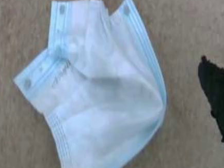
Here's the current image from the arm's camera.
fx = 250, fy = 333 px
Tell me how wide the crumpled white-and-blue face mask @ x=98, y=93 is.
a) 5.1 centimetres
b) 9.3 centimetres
b
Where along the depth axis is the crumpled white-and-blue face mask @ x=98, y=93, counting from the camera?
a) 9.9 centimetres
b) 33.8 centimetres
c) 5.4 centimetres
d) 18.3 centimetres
d
